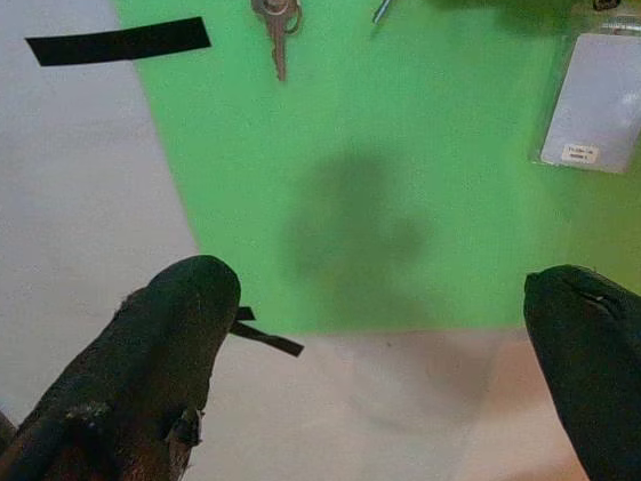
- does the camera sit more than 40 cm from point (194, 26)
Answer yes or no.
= No
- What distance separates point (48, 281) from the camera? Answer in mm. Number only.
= 387
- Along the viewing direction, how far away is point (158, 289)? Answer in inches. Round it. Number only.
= 3
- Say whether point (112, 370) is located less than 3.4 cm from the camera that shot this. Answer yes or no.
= No
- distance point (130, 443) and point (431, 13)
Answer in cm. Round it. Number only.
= 25
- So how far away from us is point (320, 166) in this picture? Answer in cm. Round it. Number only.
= 31
